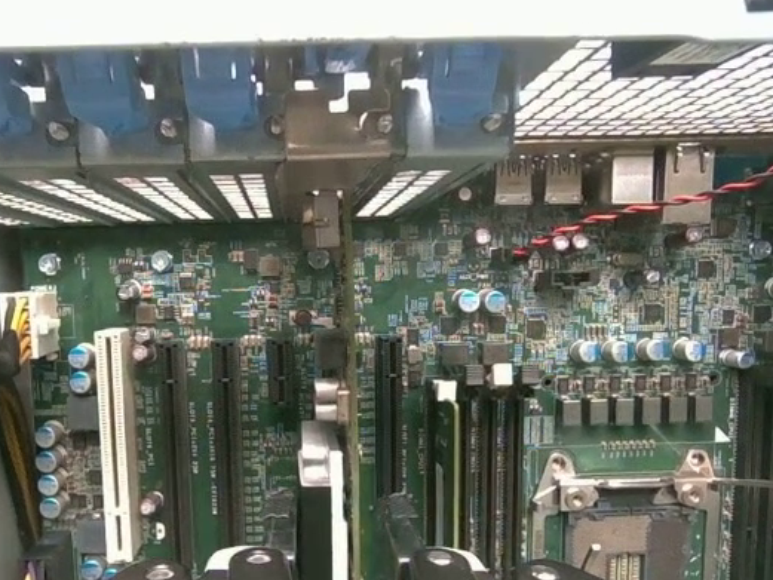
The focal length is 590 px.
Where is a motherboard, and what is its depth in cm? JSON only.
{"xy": [539, 393], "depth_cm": 22.6}
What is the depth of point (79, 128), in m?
0.11
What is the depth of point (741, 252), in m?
0.22
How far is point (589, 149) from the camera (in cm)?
19.4
